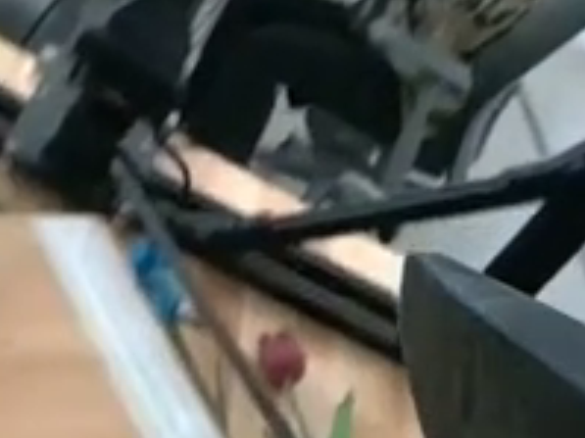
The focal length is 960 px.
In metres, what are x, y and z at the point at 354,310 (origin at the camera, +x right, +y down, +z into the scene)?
(0.050, 0.079, 0.877)

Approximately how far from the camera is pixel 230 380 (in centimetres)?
73.2

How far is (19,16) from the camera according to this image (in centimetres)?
247.1

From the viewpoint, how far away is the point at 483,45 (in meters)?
2.014

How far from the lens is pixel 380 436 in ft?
2.594

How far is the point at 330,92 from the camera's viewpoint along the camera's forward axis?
89.27 inches

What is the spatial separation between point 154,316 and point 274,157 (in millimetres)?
2004

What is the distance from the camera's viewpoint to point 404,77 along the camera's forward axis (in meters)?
2.184

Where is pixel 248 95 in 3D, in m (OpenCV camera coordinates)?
(-0.112, -0.303, 2.338)

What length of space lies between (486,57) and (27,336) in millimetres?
1726

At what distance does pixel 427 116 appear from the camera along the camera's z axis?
2.163 m

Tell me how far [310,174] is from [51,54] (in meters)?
1.614

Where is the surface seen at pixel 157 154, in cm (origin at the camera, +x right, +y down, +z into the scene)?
(-12.3, -5.8, 85.1)

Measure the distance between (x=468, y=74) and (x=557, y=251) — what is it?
133.6cm

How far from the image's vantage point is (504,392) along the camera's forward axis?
93 mm

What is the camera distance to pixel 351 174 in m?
2.426
